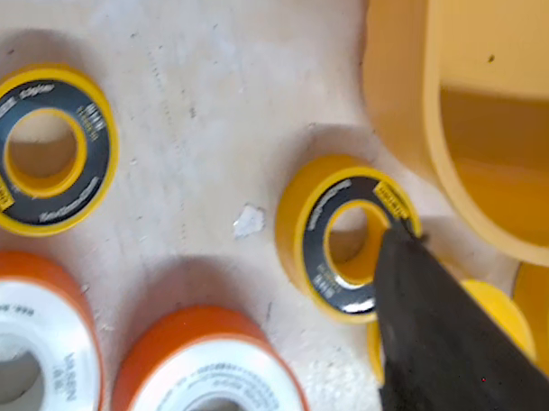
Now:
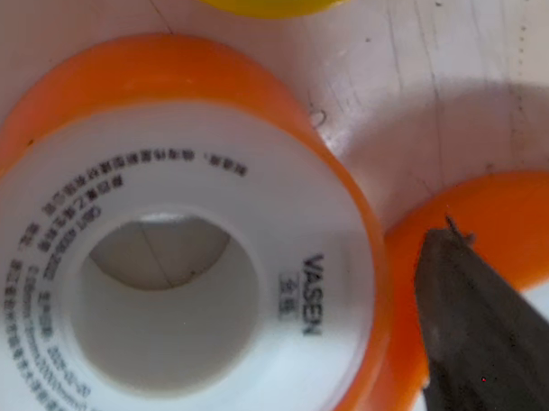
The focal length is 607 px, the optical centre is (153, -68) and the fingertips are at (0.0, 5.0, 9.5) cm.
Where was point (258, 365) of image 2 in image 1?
out of view
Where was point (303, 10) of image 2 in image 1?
[58, 230]
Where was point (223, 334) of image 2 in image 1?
[28, 410]
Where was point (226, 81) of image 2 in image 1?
[25, 269]
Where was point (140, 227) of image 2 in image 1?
out of view
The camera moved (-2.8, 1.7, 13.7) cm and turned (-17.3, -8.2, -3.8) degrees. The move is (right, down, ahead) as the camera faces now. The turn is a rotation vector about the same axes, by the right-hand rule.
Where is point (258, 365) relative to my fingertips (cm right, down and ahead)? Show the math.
Match in image 1: out of view, so can't triangulate
Depth ≈ 9.4 cm
Right of the camera ≈ 1.6 cm
Down from the camera ≈ 6.3 cm
From the fingertips = (right, down, depth) − fingertips = (1.6, 6.3, 9.4) − (0.0, 5.0, 9.5) = (1.6, 1.3, -0.1) cm
Would closing now pinch that exact spot? maybe
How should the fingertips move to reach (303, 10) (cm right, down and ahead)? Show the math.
Match in image 1: (58, 230)
Lens distortion: small
Without the rotation = (58, 230) rotated by (17.3, 8.2, 3.8) degrees = (139, 21)
Disparity in x = 139 − 303 = -164 px
Pixels from centre = 139 − 153 = -14 px
Depth = (focal length × move right − pixels from centre × move ahead) / disparity = (607 × (-2.8) − (-14) × 13.7) / (-164) = (-1699.6 − (-191.8)) / (-164) = -1507.8 / (-164) = 9.2 cm
Right of the camera = (x − centre x) × depth / focal length = (303 − 153) × 9.2 / 607 = 2.3 cm
Down from the camera = (y − centre y) × depth / focal length = (10 − (-68)) × 9.2 / 607 = 1.2 cm
From the fingertips = (right, down, depth) − fingertips = (2.3, 1.2, 9.2) − (0.0, 5.0, 9.5) = (2.3, -3.8, -0.3) cm
Would closing now pinch that exact spot? no
